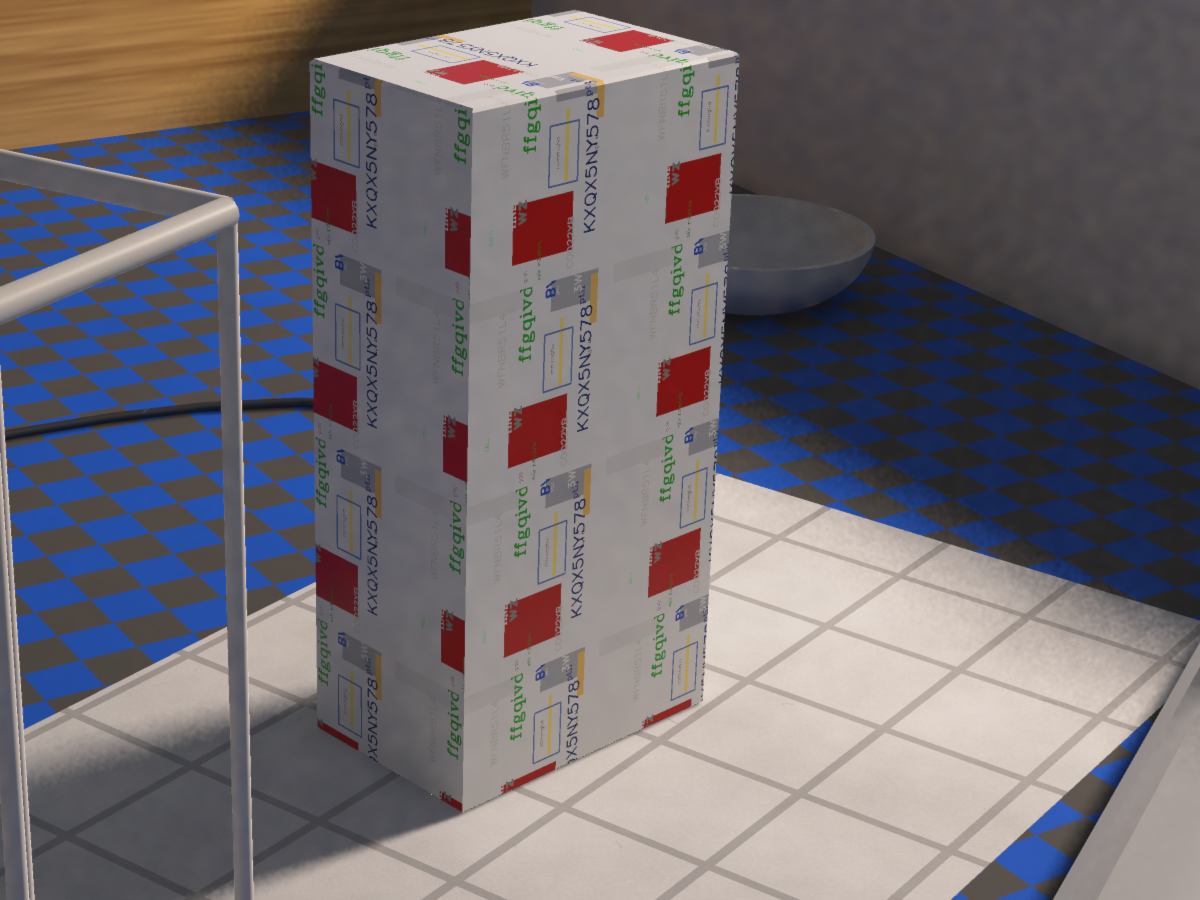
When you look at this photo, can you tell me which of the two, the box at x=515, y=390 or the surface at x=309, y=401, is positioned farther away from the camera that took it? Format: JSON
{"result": "surface at x=309, y=401"}

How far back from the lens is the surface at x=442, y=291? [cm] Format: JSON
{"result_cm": 57.6}

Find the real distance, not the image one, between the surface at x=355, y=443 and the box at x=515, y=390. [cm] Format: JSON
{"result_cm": 5.0}

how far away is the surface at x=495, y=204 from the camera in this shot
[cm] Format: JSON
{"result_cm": 56.6}

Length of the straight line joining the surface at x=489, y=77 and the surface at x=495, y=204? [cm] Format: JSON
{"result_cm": 3.3}

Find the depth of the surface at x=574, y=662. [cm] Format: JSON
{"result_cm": 63.6}

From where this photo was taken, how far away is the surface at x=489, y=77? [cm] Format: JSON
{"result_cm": 57.9}

